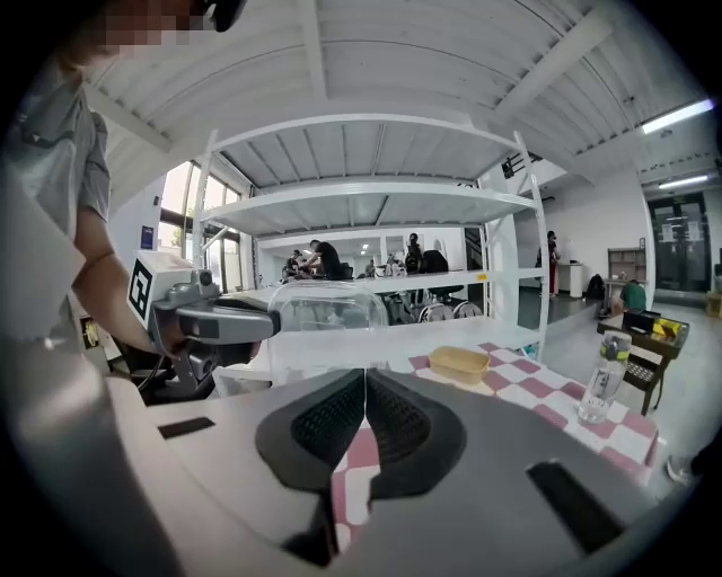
Query: Is the spot at 411,346 further back in the scene than the spot at 472,307?
A) No
B) Yes
Result: A)
Query: Distance from the spot at 357,176 to the spot at 411,346?
A) 51.3 inches
B) 24.6 inches
C) 74.1 inches
D) 35.6 inches
Result: A)
Query: In this picture, how far from the camera is the spot at 290,153?
A) 161.0 inches
B) 73.7 inches
C) 33.7 inches
D) 15.4 inches
Result: C)
Query: Can you tell how far the spot at 304,133 is from the camera?
A) 52.5 inches
B) 188.3 inches
C) 99.4 inches
D) 27.7 inches
Result: D)
Query: For this image, determine the depth of the spot at 424,222.
A) 10.8 inches
B) 5.0 inches
C) 49.3 inches
D) 23.1 inches
Result: C)
Query: Work out how far the spot at 357,176 is from the camera's viewpoint.
A) 92.8 inches
B) 48.0 inches
Result: B)
